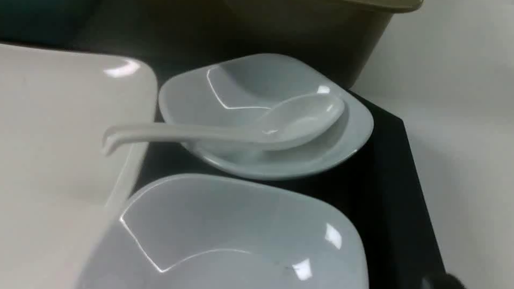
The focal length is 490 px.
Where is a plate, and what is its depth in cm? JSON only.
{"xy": [220, 95], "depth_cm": 34.8}
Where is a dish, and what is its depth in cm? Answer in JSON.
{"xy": [222, 281], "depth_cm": 24.6}
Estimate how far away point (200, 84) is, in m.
0.339
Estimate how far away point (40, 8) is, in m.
0.355
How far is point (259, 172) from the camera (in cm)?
27.2
